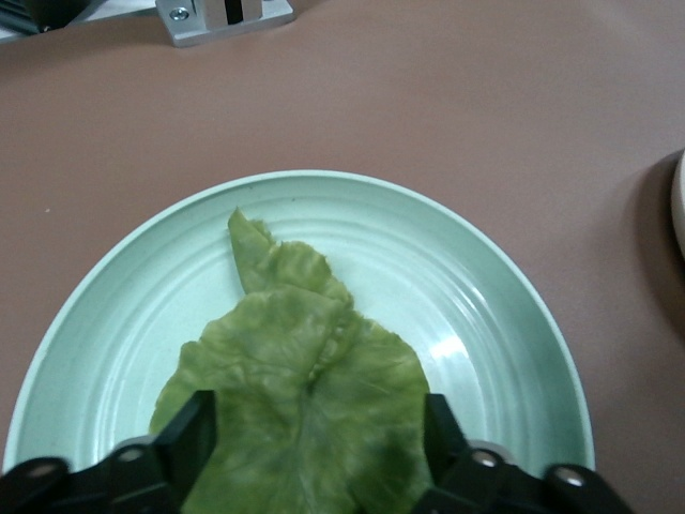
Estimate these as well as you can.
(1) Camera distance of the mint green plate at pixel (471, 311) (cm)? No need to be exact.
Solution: 18 cm
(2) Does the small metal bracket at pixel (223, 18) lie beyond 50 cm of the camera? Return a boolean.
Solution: false
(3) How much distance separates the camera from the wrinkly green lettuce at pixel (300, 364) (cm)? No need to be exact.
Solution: 15 cm
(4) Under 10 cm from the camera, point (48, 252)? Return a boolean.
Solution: false
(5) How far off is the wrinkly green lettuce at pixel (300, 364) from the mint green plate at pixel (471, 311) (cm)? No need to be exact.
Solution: 8 cm
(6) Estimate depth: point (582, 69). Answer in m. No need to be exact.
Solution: 0.28 m
